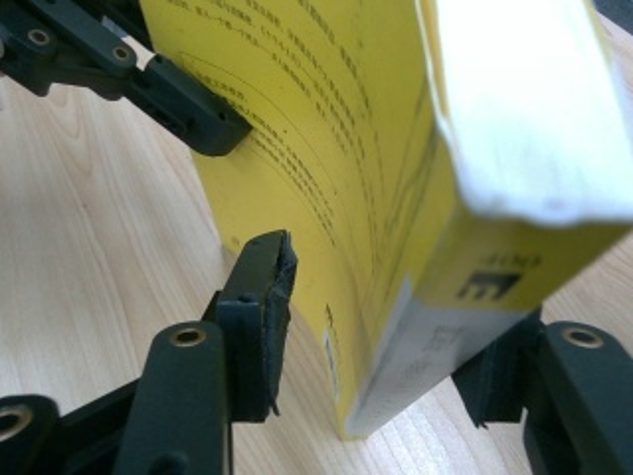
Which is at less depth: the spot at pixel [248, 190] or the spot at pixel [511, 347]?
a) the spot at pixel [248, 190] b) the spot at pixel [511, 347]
b
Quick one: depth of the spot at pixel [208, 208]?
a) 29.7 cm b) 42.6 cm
a
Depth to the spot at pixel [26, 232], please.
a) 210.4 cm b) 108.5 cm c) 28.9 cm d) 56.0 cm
c
